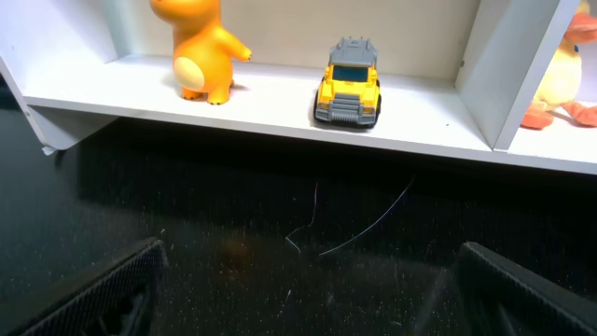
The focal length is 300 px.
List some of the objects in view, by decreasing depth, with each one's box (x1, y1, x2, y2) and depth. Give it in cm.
white shelf: [23, 56, 492, 161], 32.4 cm
orange dinosaur toy: [150, 0, 252, 105], 30.9 cm
yellow plush duck: [521, 0, 597, 130], 29.8 cm
white shelf: [508, 108, 597, 174], 28.1 cm
yellow toy truck: [313, 37, 382, 128], 26.4 cm

